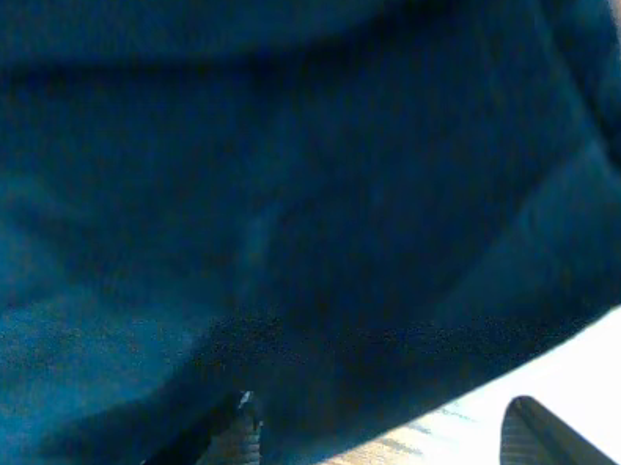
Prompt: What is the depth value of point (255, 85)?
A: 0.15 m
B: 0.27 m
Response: A

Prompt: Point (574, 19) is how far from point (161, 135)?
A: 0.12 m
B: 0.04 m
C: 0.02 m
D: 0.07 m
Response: A

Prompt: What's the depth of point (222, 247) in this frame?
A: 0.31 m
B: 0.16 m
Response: B

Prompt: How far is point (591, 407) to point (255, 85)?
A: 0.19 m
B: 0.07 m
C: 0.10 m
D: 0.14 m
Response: D

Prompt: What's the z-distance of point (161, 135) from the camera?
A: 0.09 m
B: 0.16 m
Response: B

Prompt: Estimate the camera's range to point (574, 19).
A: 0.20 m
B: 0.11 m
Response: B

